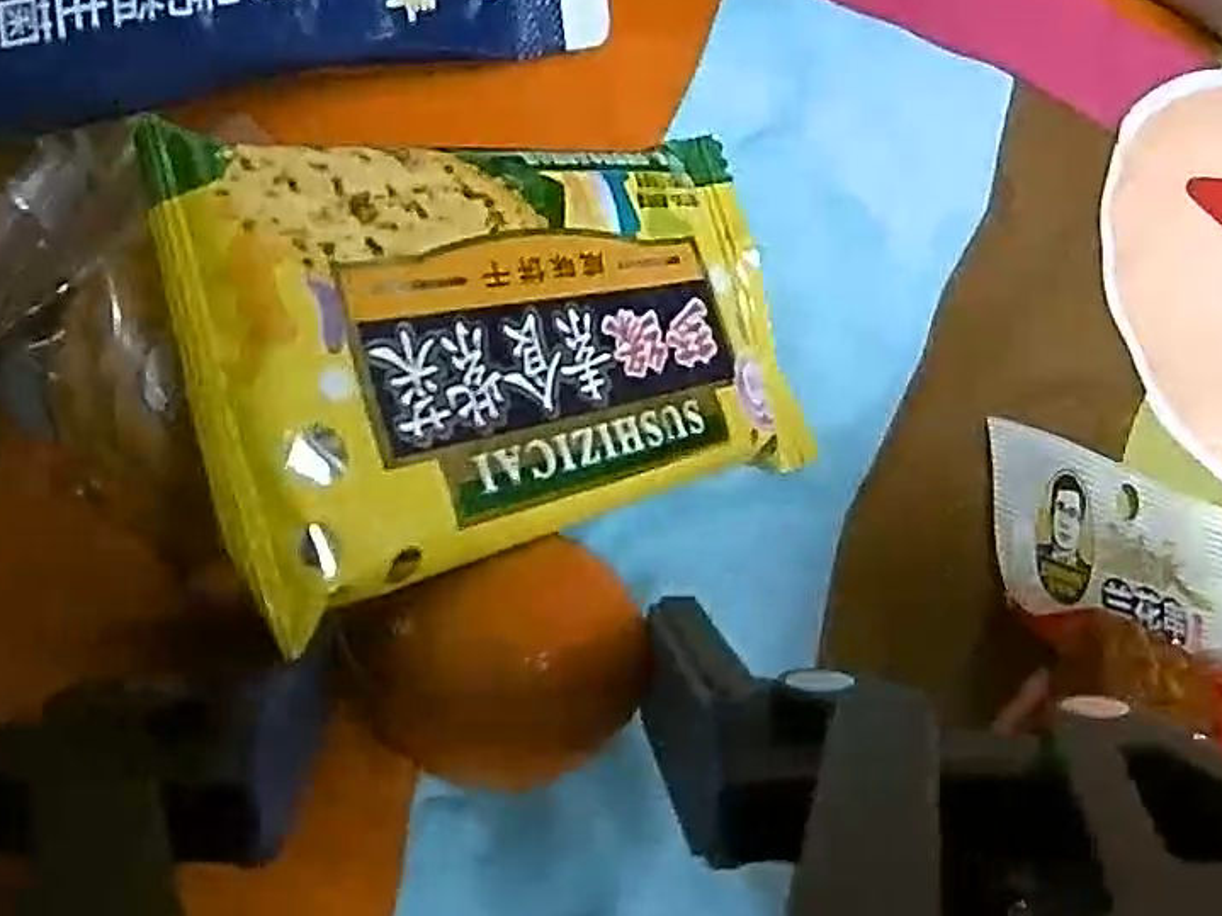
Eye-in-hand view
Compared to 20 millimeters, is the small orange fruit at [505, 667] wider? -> yes
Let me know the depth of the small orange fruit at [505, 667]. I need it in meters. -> 0.136 meters
